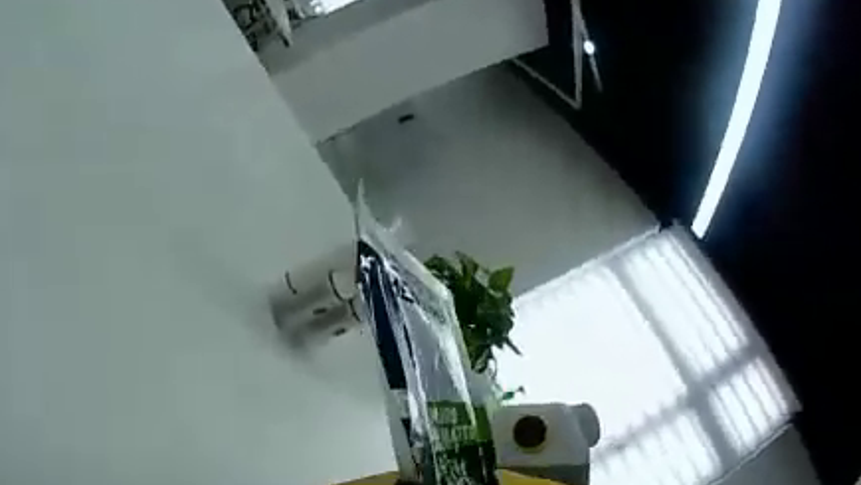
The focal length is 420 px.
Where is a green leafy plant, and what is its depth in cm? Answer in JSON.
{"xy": [474, 303], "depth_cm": 120.1}
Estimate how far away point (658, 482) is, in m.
2.12
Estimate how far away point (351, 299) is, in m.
0.47
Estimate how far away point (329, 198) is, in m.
1.08
